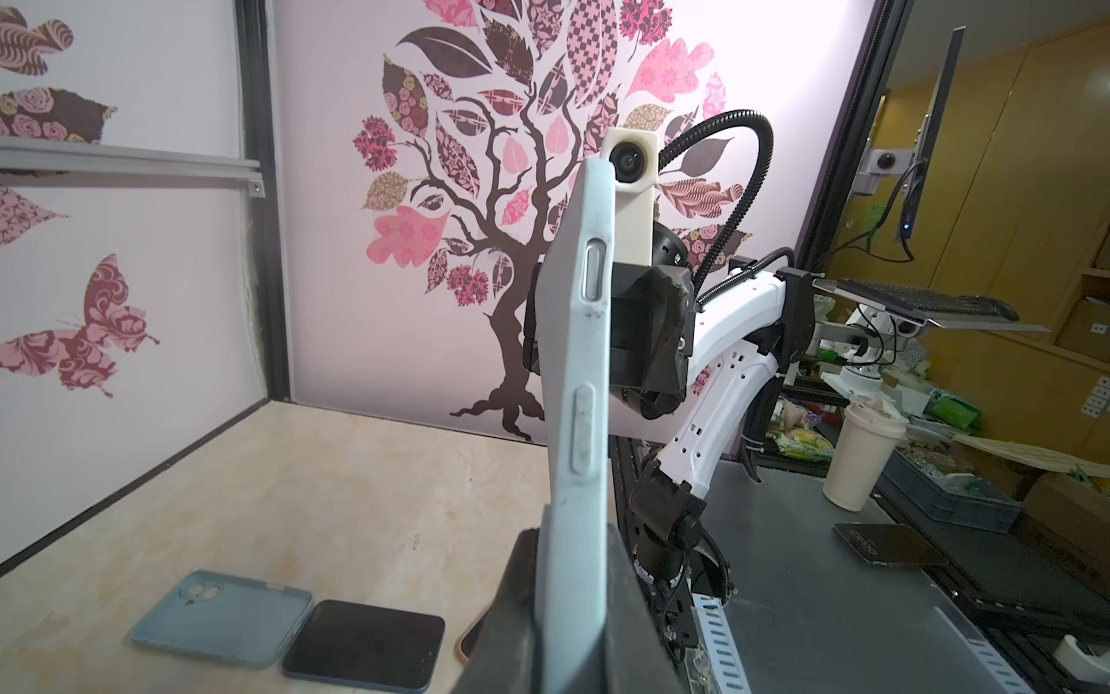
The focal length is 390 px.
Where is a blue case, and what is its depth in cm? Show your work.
Location: (225, 617)
Opposite edges: (156, 605), (295, 631)
Size in pixels = √((295 − 156)² + (631 − 605)²) = 141 px
Real size ≈ 15.4 cm
Depth = focal length × real size ÷ size in pixels = 390 × 15.4 ÷ 141 = 42.6 cm
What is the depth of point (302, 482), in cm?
61.7
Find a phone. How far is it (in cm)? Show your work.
Location: (364, 646)
Opposite edges: (296, 636), (437, 657)
Size in pixels = √((437 − 296)² + (657 − 636)²) = 143 px
Real size ≈ 15.0 cm
Depth = focal length × real size ÷ size in pixels = 390 × 15.0 ÷ 143 = 40.9 cm
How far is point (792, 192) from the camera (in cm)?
73.8
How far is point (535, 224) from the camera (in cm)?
77.1
